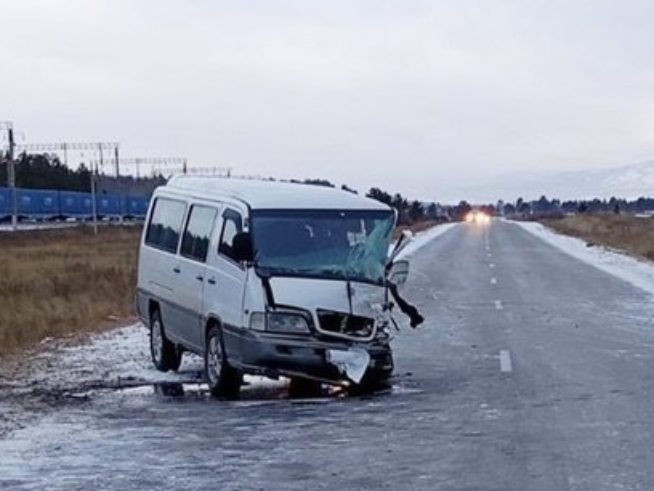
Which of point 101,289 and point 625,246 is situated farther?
point 625,246

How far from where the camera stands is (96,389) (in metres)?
13.5

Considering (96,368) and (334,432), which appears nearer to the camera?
(334,432)

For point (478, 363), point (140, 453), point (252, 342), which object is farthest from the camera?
point (478, 363)

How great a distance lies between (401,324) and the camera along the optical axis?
1986 cm

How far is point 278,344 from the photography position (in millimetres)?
12076

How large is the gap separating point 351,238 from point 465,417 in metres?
3.03

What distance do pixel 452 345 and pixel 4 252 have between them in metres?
36.7

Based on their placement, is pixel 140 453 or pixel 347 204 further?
pixel 347 204

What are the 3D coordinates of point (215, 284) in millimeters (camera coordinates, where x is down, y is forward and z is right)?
(442, 12905, -1237)

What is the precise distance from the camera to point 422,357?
1569cm

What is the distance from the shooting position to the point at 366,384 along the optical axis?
12.8m

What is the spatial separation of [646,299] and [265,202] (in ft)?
46.4

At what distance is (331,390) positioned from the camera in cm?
1312

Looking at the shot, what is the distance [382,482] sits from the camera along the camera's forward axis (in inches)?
324

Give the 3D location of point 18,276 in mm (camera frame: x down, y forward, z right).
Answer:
(907, 33326, -8734)

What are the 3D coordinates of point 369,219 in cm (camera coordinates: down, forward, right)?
(-31, 1335, 50)

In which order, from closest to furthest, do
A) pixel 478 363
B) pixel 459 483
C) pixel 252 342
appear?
pixel 459 483 < pixel 252 342 < pixel 478 363

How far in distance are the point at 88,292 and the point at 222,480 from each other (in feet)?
60.8

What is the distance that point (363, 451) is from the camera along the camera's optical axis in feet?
30.9

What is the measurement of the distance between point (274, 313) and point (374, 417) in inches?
68.1

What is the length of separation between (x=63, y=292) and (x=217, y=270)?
14.4 meters

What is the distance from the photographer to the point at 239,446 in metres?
9.76
